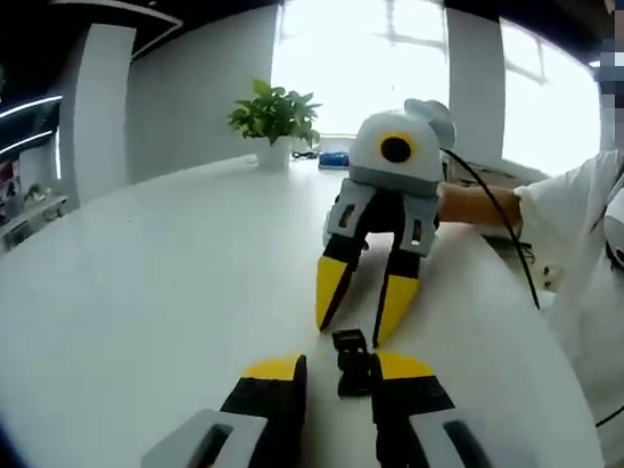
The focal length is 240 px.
- When you look at this picture and think about how far things are from the camera, which would you say is nearer, point <343, 306> or point <405, 68>?
= point <343, 306>
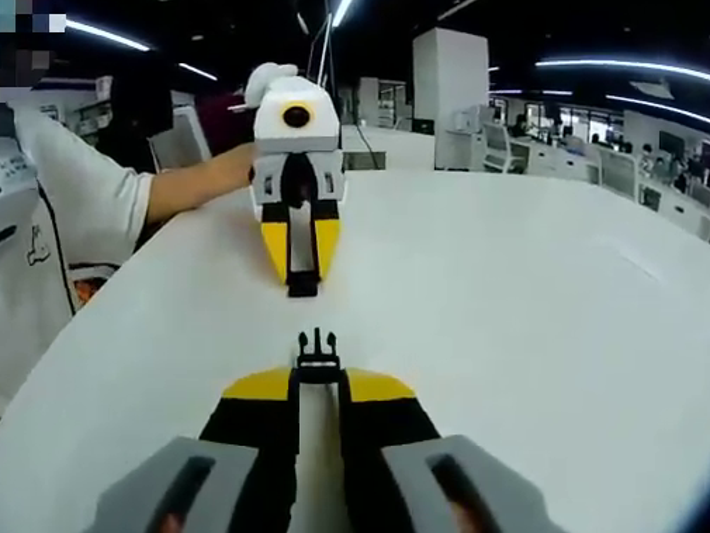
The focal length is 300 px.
- When you look at this picture and think about how far things are from the camera, which would you say is nearer, point <452, 135> or point <300, 317>?
= point <300, 317>
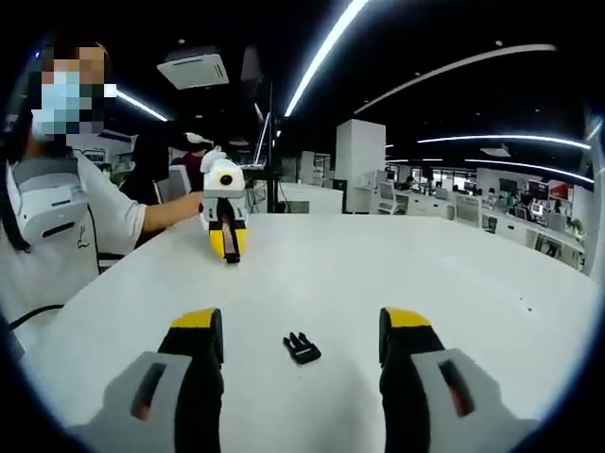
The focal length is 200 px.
- When you look at this picture and think about how far things are from the camera, which would you say is nearer, point <212, 279> or point <400, 305>?
= point <400, 305>
